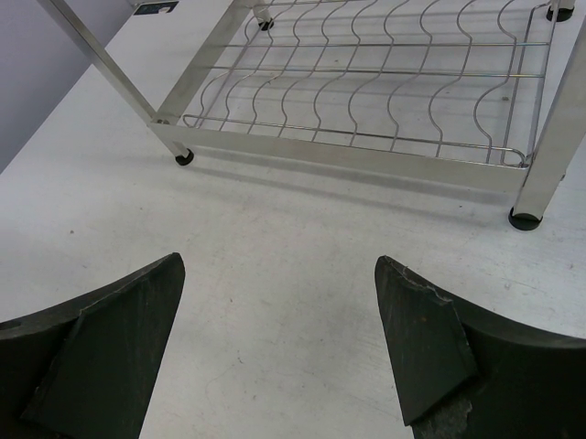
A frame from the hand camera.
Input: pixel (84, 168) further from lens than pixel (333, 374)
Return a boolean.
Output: True
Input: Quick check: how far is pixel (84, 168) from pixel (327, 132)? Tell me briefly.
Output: Approximately 14.4 inches.
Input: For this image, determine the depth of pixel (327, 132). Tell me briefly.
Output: 16.0 inches.
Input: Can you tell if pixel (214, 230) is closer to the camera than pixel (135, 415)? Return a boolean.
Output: False
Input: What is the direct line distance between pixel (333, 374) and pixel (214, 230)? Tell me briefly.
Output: It's about 7.7 inches.
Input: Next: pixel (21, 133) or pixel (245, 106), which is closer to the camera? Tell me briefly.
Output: The nearer one is pixel (245, 106).
